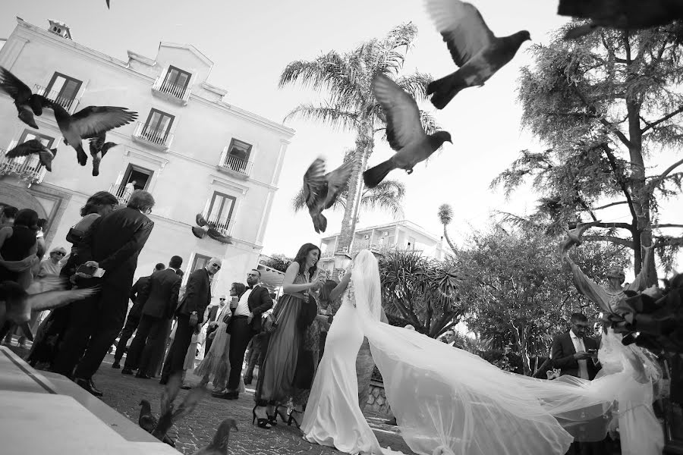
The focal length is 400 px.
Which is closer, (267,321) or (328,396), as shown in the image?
(328,396)

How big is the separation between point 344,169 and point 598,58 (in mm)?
10999

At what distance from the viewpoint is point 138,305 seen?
6.36 m

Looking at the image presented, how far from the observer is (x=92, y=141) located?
14.2 ft

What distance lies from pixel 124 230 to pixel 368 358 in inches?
127

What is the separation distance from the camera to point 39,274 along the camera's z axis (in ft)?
19.3

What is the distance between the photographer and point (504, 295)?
13539 millimetres

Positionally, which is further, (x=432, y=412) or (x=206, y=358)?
(x=206, y=358)

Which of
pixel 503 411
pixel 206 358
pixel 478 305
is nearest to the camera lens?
pixel 503 411

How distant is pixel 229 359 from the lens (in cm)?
555

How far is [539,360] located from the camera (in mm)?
12328

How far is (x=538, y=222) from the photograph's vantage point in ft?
42.1

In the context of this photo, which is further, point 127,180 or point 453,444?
point 127,180

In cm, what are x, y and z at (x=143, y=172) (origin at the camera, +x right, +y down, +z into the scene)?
(-1023, -285, 2091)

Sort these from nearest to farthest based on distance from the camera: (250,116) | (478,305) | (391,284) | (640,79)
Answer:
(640,79) → (478,305) → (391,284) → (250,116)

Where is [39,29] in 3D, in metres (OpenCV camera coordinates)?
(-14.73, -9.69, 19.73)

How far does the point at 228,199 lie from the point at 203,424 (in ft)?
66.4

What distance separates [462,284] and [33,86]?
21329 mm

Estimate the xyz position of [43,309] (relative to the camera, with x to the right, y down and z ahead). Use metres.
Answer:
(-1.79, 0.49, 2.43)

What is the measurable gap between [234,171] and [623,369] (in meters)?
20.9

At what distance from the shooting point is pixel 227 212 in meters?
22.1

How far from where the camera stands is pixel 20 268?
3846mm

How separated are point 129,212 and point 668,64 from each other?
12.8 meters
